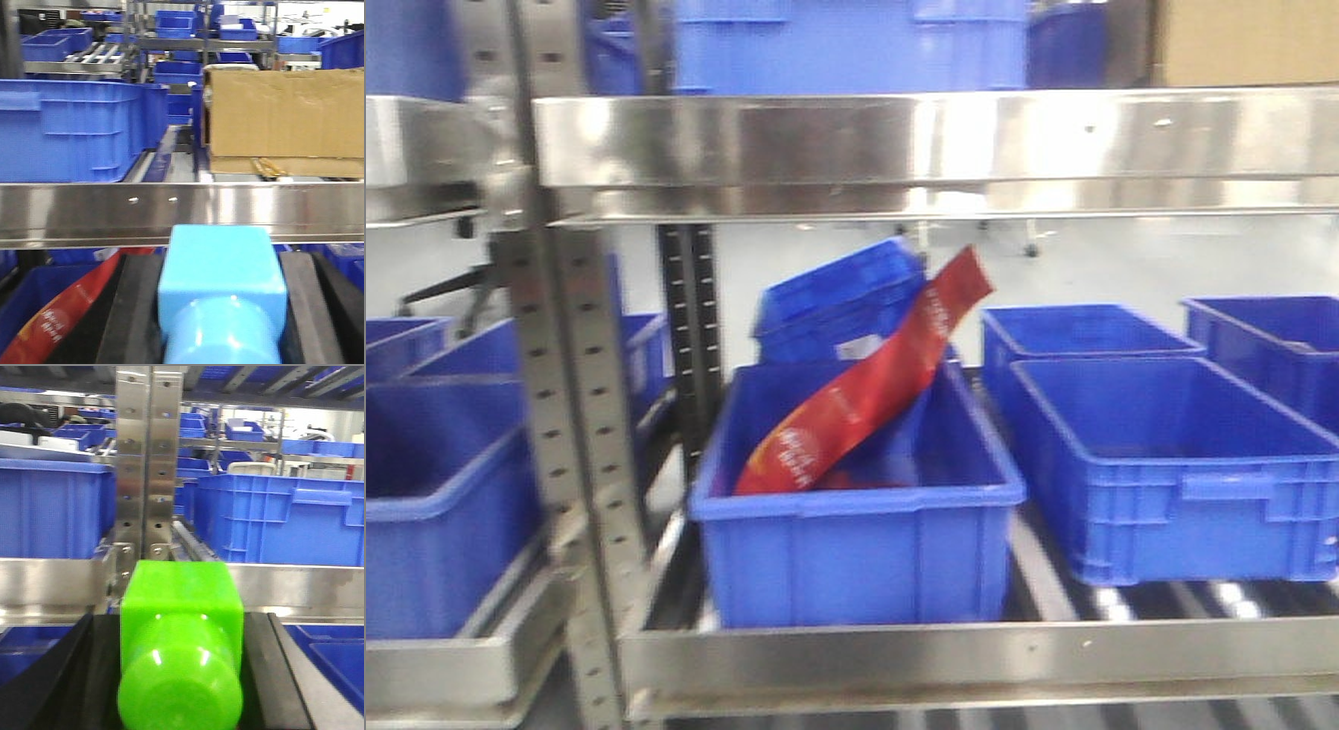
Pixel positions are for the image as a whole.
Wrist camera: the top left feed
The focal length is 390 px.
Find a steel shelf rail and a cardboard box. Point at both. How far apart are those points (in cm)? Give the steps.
Steel shelf rail: at (218, 208), depth ≈ 60.6 cm
Cardboard box: at (293, 118), depth ≈ 71.1 cm
Difference in the image plane ≈ 20.7 cm
Depth difference = 71.1 - 60.6 = 10.5 cm
Total distance = √(difference in the image plane² + depth difference²) = √(20.7² + 10.5²) = 23.2 cm
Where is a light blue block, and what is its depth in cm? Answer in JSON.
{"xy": [222, 255], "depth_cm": 9.9}
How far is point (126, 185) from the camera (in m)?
0.57
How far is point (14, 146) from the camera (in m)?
0.61
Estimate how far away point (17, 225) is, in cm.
56.7
